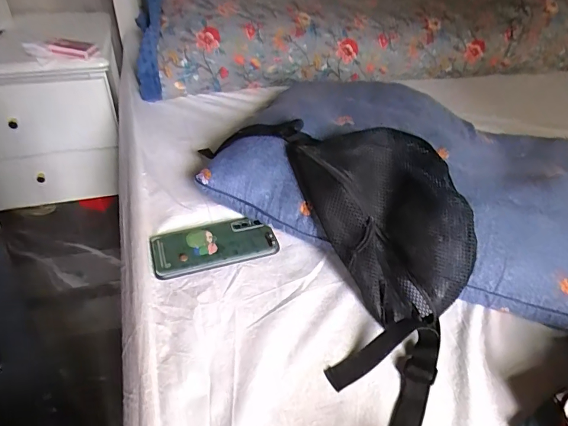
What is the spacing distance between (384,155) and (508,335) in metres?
0.26

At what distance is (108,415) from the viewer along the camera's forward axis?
862mm

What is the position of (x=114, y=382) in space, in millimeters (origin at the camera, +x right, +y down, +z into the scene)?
(-358, 358, 883)

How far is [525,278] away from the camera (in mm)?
477

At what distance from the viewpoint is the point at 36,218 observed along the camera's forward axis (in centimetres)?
114.9

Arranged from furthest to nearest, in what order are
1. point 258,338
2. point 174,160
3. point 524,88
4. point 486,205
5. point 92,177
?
point 92,177 → point 524,88 → point 174,160 → point 486,205 → point 258,338

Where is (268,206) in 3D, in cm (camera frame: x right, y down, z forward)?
(-2.0, -0.8, 55.7)

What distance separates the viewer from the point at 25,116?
0.89 metres

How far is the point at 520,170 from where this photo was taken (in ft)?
1.99

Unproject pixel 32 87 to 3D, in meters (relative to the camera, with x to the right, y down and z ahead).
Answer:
(-0.498, -0.247, 0.827)

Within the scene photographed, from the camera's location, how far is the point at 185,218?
0.60 m

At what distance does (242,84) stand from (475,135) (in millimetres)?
444

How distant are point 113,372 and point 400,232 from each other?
710 millimetres

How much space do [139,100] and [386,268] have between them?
556 mm

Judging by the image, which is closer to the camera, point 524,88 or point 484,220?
point 484,220

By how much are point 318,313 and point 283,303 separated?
43 millimetres

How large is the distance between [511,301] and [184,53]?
647 millimetres

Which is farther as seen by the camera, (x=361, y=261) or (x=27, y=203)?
(x=27, y=203)

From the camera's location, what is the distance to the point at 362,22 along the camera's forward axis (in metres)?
0.86

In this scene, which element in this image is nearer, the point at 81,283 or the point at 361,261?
the point at 361,261

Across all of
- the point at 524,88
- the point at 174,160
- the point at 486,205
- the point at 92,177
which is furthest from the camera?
the point at 92,177

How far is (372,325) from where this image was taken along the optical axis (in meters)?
0.48

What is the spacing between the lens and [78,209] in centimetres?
112.4
